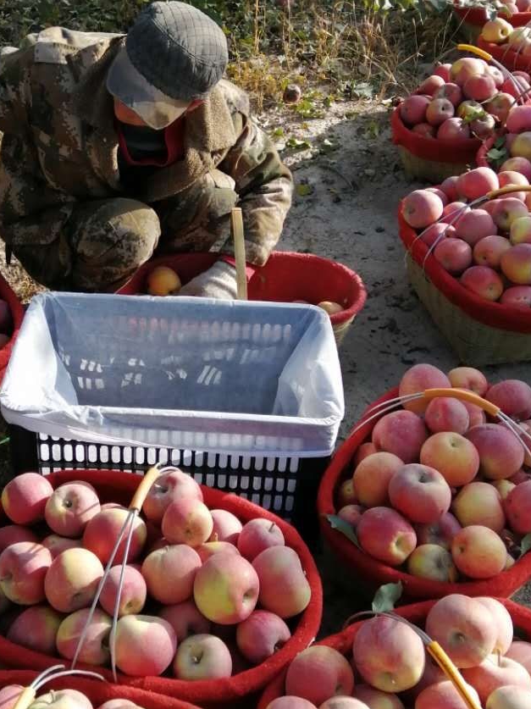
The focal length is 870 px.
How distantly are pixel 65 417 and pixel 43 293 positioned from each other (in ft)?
1.57

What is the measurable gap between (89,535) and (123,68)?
4.36ft

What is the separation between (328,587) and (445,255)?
1326 mm

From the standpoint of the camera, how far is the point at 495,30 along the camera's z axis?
178 inches

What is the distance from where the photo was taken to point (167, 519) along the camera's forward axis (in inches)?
75.5

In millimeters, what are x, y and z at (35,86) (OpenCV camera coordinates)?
(-705, -823, 2611)

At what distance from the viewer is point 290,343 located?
2.47 meters

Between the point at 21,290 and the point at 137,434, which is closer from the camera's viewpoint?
the point at 137,434

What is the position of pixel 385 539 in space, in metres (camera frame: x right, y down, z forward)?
(0.28, 0.44, 2.09)

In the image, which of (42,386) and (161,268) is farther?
(161,268)

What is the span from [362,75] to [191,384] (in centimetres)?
305

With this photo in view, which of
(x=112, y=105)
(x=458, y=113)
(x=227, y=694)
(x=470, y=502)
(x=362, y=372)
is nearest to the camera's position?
(x=227, y=694)

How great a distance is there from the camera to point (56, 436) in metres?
2.06

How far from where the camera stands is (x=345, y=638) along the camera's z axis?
190cm

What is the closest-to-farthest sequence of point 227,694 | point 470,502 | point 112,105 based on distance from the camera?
1. point 227,694
2. point 470,502
3. point 112,105

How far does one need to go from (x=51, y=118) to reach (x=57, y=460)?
3.61 ft

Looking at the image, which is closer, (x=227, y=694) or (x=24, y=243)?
(x=227, y=694)

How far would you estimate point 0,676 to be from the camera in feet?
5.45

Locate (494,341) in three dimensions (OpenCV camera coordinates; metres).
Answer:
(0.80, -0.04, 3.13)

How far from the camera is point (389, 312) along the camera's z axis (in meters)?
3.52

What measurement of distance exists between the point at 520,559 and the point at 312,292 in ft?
4.63

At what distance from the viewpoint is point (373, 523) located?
2106mm

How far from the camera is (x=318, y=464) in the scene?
7.11ft
